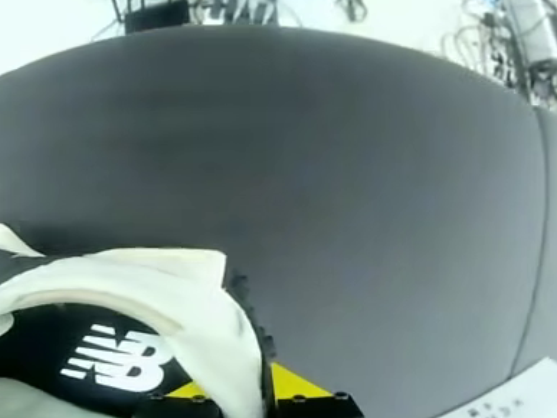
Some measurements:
- Estimate, in the real 3D scene, the distance from the surface at (209, 156) to the surface at (117, 215). Tell me briefly.
- About 7.1 cm.
- How distant is the surface at (410, 129) from the surface at (16, 199)? Tell me briefly.
- Approximately 29.7 cm.
- Tell me the distance from the viewpoint to the surface at (209, 156). Answer in a sentence.
- It's roughly 18.6 cm from the lens.
